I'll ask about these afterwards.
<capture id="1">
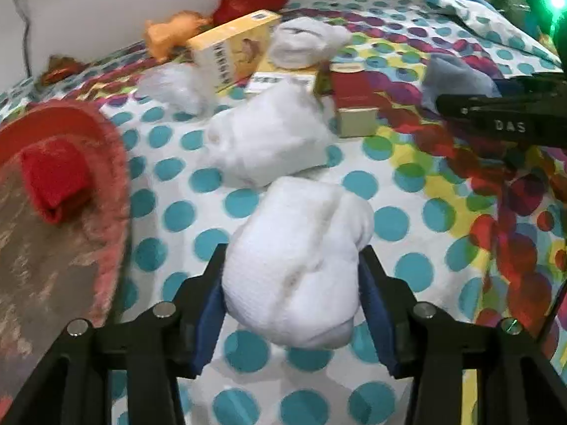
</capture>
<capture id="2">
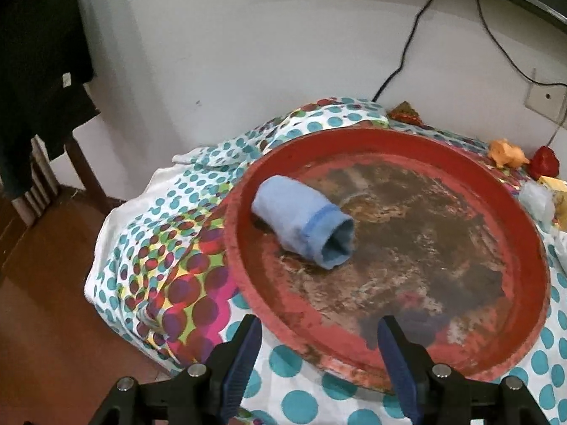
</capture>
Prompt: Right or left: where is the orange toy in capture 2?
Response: right

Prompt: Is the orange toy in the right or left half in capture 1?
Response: left

